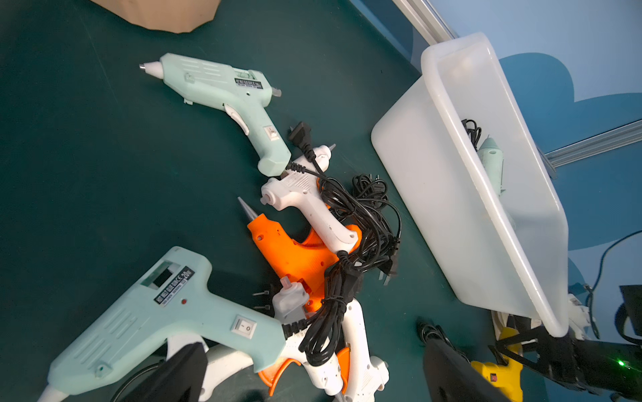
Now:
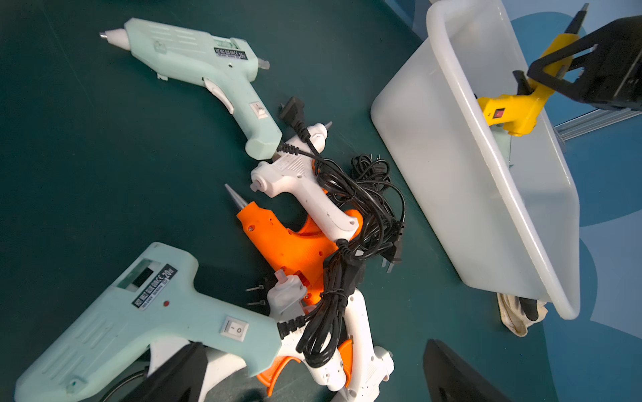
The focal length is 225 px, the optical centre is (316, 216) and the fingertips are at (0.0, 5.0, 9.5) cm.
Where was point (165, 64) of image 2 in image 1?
[192, 91]
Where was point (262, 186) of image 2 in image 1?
[271, 200]
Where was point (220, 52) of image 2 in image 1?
[239, 82]
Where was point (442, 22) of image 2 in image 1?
[435, 65]
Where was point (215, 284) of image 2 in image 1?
[226, 287]
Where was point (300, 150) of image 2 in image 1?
[306, 169]
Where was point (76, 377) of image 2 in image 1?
[103, 363]
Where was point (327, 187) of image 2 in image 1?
[330, 203]
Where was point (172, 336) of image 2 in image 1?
[187, 332]
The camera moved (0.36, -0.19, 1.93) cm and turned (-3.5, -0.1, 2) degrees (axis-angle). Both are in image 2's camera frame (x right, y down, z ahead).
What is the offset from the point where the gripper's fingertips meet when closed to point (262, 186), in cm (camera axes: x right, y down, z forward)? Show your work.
Match in image 1: (271, 200)
Lens distortion: small
Corrected for the turn = (271, 200) rotated by (3.5, 0.1, -2) degrees = (270, 188)
Parallax in x = 270 - 262 = 8 px, too small to triangulate
Depth ~ 19.7 cm
Right of the camera ~ -4.7 cm
Down from the camera ~ -2.4 cm
From the fingertips = (right, down, depth) - fingertips = (-4.7, -2.4, 19.7) - (0.0, 5.0, 9.5) = (-4.7, -7.4, 10.2) cm
Would closing now pinch that exact spot? no
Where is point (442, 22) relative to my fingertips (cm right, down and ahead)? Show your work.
Match in image 1: (435, 65)
Lens distortion: small, but non-square pixels can throw off triangulation
Depth ~ 20.3 cm
Right of the camera ~ 11.4 cm
Down from the camera ~ -16.4 cm
From the fingertips = (right, down, depth) - fingertips = (11.4, -16.4, 20.3) - (0.0, 5.0, 9.5) = (11.4, -21.4, 10.8) cm
Would closing now pinch that exact spot? no
